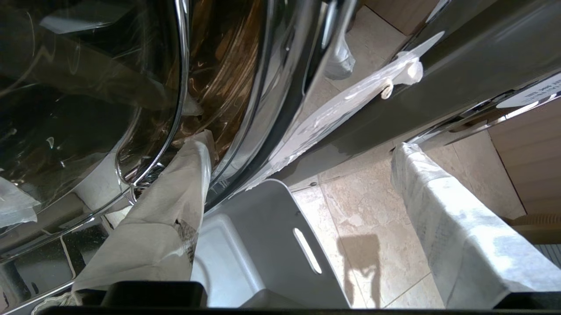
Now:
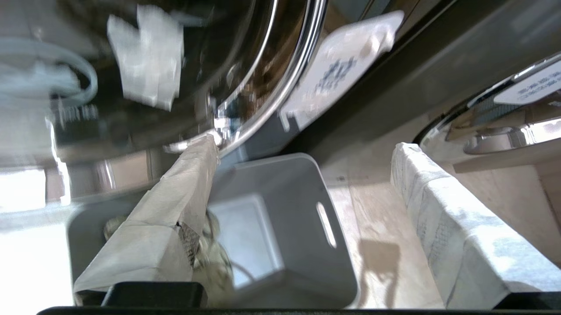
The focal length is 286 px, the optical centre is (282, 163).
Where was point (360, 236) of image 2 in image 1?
[338, 234]
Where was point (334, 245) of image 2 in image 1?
[318, 271]
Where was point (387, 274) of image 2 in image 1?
[370, 267]
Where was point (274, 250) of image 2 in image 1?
[251, 271]
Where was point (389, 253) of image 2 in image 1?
[369, 245]
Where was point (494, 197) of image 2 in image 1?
[455, 165]
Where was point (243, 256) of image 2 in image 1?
[218, 286]
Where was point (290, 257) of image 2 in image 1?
[270, 278]
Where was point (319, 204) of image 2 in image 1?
[296, 229]
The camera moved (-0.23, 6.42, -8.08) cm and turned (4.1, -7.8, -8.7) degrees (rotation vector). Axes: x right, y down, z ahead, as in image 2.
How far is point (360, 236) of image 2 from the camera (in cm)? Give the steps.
Match in image 1: (338, 234)
Lens distortion: small
Corrected for the turn = (338, 234) rotated by (-4.1, 7.8, 8.7) degrees = (368, 270)
Parallax in y = 270 - 236 = 34 px
Pixels from centre = 270 - 163 = 107 px
Depth = (focal length * move down - pixels from centre * move ahead) / parallax = (286 * 6.42 - 107 * (-8.08)) / 34 = (1836.12 - (-864.56)) / 34 = 2700.68 / 34 = 79.4 cm
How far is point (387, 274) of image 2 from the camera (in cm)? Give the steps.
Match in image 1: (370, 267)
Lens distortion: small
Corrected for the turn = (370, 267) rotated by (-4.1, 7.8, 8.7) degrees = (398, 313)
Parallax in y = 313 - 274 = 39 px
Pixels from centre = 313 - 163 = 150 px
Depth = (focal length * move down - pixels from centre * move ahead) / parallax = (286 * 6.42 - 150 * (-8.08)) / 39 = (1836.12 - (-1212)) / 39 = 3048.12 / 39 = 78.2 cm
